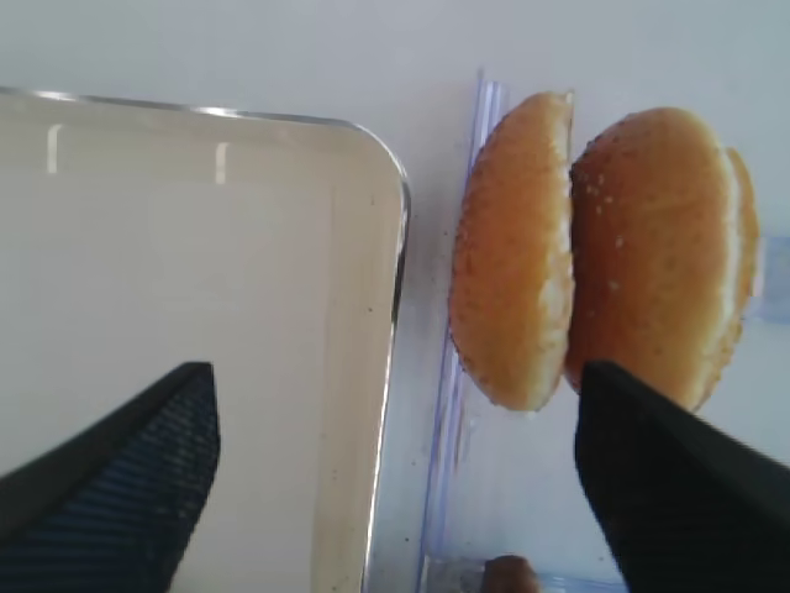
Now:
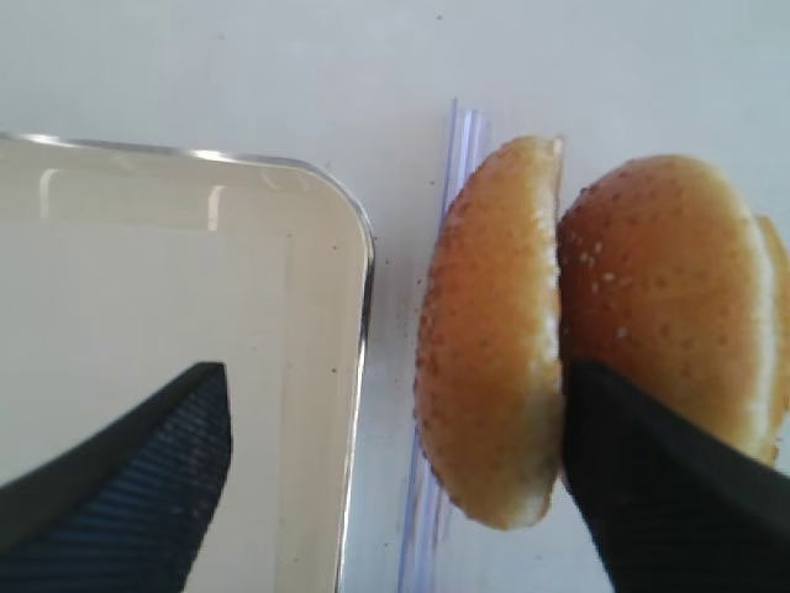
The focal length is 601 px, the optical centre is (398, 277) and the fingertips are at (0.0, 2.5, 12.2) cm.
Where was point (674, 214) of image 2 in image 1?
[662, 147]
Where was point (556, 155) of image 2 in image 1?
[568, 104]
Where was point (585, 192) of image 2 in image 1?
[591, 142]
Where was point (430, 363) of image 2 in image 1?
[465, 266]
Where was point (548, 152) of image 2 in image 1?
[562, 102]
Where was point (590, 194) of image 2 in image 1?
[595, 142]
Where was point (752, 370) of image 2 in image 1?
[721, 261]
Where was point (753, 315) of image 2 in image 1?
[722, 220]
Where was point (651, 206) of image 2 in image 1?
[644, 144]
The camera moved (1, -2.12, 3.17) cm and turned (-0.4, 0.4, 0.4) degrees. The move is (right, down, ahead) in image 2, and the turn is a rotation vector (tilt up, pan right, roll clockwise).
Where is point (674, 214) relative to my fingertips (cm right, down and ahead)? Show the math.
In image 1: (662, 147)
Lens distortion: small
With the camera's turn undone = (662, 147) rotated by (0.4, -0.4, -0.4) degrees = (656, 141)
Disparity in y = 141 - 214 = -73 px
Pixels from centre = 141 - 277 = -136 px
Depth = (focal length · move down - pixels from centre · move ahead) / disparity = (601 · (-2.12) - (-136) · 3.17) / (-73) = (-1274.12 - (-431.12)) / (-73) = -843 / (-73) = 11.5 cm
Right of the camera = (x - centre x) · depth / focal length = (674 - 398) · 11.5 / 601 = 5.3 cm
Down from the camera = (y - centre y) · depth / focal length = (214 - 277) · 11.5 / 601 = -1.2 cm
Offset = (right, down, depth) - fingertips = (5.3, -1.2, 11.5) - (0.0, 2.5, 12.2) = (5.3, -3.7, -0.7) cm
Is that point where the fingertips would close? no
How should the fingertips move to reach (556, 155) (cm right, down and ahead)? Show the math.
In image 1: (568, 104)
Lens distortion: small
With the camera's turn undone = (568, 104) rotated by (0.4, -0.4, -0.4) degrees = (563, 99)
Disparity in y = 99 - 155 = -56 px
Pixels from centre = 99 - 277 = -178 px
Depth = (focal length · move down - pixels from centre · move ahead) / disparity = (601 · (-2.12) - (-178) · 3.17) / (-56) = (-1274.12 - (-564.26)) / (-56) = -709.86 / (-56) = 12.7 cm
Right of the camera = (x - centre x) · depth / focal length = (556 - 398) · 12.7 / 601 = 3.3 cm
Down from the camera = (y - centre y) · depth / focal length = (155 - 277) · 12.7 / 601 = -2.6 cm
Offset = (right, down, depth) - fingertips = (3.3, -2.6, 12.7) - (0.0, 2.5, 12.2) = (3.3, -5.1, 0.5) cm
Is that point where the fingertips would close? no
